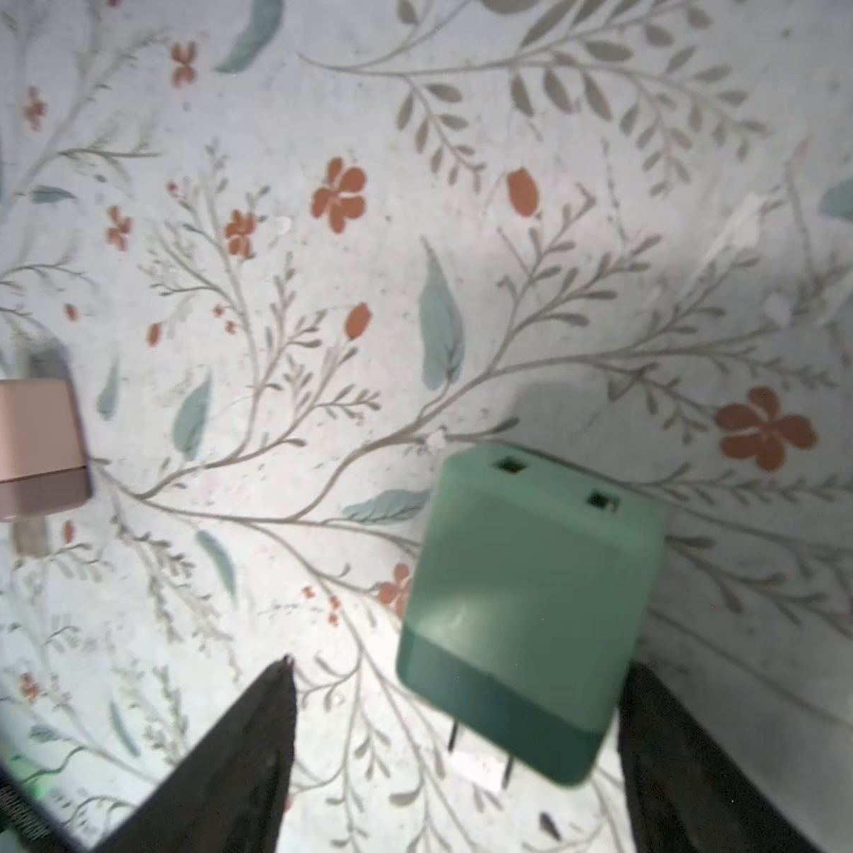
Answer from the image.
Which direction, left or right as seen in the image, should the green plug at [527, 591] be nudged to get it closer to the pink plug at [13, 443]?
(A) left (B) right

(A) left

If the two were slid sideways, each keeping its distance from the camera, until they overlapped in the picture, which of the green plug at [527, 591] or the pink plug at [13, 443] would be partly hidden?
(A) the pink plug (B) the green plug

(A) the pink plug

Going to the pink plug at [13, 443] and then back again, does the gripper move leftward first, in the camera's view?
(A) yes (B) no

(A) yes

